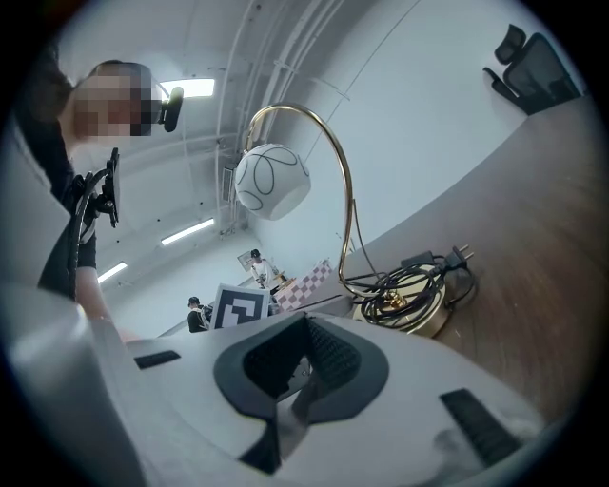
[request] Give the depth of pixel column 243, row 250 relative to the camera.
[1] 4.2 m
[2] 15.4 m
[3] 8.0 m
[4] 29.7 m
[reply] 1
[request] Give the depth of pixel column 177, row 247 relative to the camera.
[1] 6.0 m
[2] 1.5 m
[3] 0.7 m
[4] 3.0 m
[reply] 4
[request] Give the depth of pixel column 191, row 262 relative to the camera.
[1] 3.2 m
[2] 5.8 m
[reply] 1
